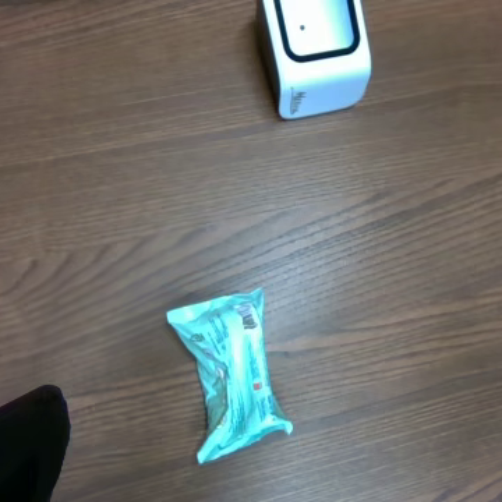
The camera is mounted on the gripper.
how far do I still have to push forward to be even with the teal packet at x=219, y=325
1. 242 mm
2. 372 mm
1
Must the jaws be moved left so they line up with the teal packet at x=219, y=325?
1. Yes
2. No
1
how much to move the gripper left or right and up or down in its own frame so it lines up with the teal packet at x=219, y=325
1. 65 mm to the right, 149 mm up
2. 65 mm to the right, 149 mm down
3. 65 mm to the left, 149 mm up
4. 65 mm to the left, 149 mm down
4
